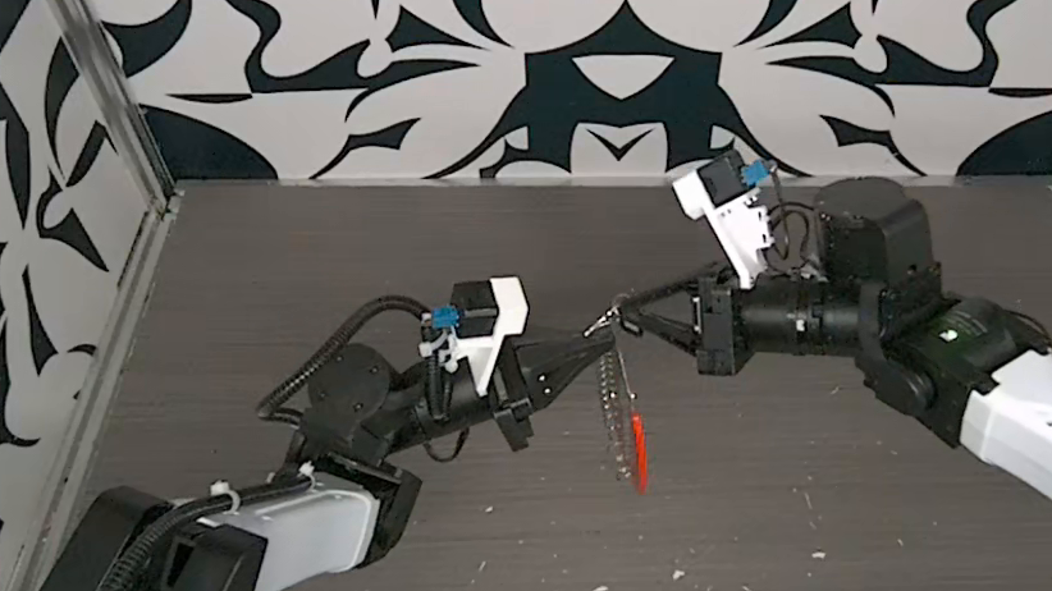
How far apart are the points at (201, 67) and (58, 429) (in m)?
0.445
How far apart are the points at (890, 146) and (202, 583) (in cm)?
103.3
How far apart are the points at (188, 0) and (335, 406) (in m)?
0.648
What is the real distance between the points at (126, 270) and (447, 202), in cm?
41.1
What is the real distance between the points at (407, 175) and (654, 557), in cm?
60.4
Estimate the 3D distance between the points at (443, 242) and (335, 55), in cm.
26.3
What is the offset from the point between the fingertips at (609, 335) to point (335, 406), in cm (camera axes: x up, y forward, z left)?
-4.2, -9.9, 18.7
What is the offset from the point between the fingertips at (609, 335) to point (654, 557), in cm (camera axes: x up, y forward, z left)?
-22.1, 17.5, -4.8
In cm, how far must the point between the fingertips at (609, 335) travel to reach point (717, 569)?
30.4
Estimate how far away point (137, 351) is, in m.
1.108
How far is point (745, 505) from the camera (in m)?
0.961
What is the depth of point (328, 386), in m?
0.658
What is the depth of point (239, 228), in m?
1.241
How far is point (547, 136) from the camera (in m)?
1.232
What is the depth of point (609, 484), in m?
0.977
